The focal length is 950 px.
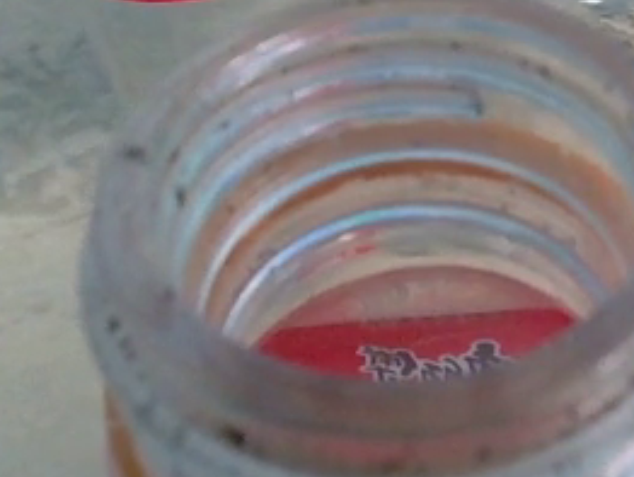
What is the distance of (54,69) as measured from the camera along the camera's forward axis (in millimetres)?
407

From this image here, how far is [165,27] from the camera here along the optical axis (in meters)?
0.258

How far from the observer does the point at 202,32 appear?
0.261 meters

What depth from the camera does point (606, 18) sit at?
0.399 meters

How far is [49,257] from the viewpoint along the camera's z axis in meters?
0.337

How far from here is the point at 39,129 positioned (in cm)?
38.2

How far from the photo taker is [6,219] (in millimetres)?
351
